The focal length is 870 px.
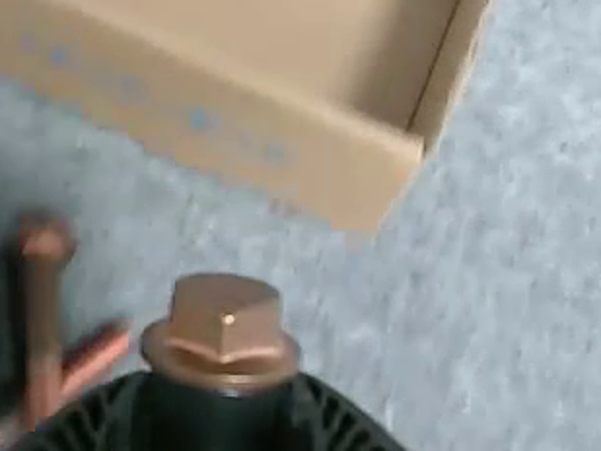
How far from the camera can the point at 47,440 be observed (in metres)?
0.105

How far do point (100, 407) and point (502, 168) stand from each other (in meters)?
0.213

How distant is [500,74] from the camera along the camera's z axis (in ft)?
1.048

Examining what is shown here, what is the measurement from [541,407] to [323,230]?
0.274ft

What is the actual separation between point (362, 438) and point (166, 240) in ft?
0.525

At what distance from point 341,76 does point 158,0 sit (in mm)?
68

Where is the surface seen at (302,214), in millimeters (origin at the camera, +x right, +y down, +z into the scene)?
(1, -3, 276)

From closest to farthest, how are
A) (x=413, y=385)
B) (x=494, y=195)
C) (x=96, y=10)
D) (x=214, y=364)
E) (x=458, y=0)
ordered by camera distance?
1. (x=214, y=364)
2. (x=96, y=10)
3. (x=413, y=385)
4. (x=494, y=195)
5. (x=458, y=0)

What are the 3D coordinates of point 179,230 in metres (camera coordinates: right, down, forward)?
(-0.037, 0.001, 0.266)

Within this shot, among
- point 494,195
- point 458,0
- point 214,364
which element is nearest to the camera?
point 214,364

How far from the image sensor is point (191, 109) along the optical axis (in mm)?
247

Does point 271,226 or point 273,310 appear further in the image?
point 271,226

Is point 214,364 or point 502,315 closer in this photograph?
point 214,364

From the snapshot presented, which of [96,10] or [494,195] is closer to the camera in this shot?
[96,10]

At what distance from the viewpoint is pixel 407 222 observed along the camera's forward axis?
0.929ft

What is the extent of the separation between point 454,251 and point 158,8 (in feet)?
0.425

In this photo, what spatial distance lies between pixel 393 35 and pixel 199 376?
0.224m

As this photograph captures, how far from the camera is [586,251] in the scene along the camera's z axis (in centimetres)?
29.1

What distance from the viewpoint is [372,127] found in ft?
0.758

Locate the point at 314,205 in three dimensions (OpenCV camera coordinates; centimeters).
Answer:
(0.4, -0.6, 26.6)

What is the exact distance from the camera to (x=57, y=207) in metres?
0.261

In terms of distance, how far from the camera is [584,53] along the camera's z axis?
1.089 feet

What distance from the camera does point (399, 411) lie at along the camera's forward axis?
0.254m
